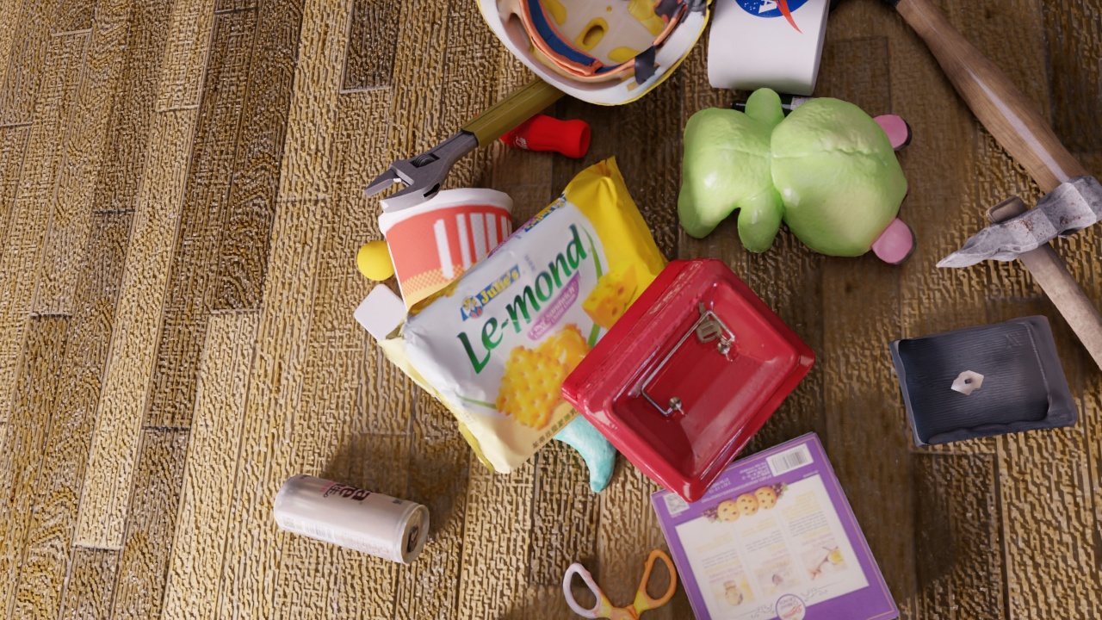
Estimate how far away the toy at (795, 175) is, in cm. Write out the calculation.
Edge pixels: (680, 181), (907, 181)
Actual size ≈ 19.2 cm
Apparent size = 907 - 680 = 227 px
Focal length ≈ 790 px
Distance = focal length · actual size / apparent size = 790 · 19.2 / 227 = 66.8 cm
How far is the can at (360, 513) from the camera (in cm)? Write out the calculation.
Edge pixels: (276, 497), (426, 538)
Actual size ≈ 14.2 cm
Apparent size = √((426 - 276)² + (538 - 497)²) = 156 px
Distance = focal length · actual size / apparent size = 790 · 14.2 / 156 = 71.9 cm
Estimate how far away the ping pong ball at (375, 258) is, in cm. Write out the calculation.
Edge pixels: (375, 240), (375, 281)
Actual size ≈ 4.0 cm
Apparent size = 281 - 240 = 41 px
Distance = focal length · actual size / apparent size = 790 · 4.0 / 41 = 77.1 cm
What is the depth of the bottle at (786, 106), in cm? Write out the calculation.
Edge pixels: (731, 102), (807, 101)
Actual size ≈ 6.9 cm
Apparent size = √((807 - 731)² + (102 - 101)²) = 76 px
Distance = focal length · actual size / apparent size = 790 · 6.9 / 76 = 71.7 cm
